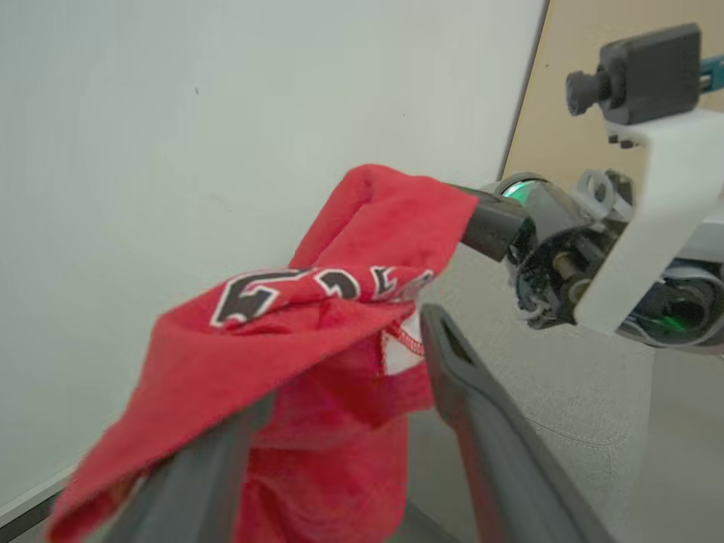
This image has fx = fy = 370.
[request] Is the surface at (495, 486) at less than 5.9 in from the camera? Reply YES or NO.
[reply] YES.
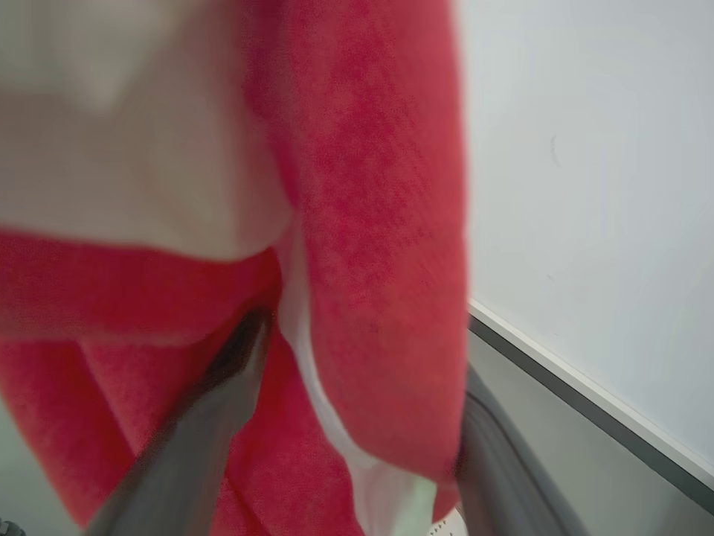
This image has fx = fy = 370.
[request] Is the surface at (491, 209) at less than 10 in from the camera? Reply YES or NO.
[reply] NO.
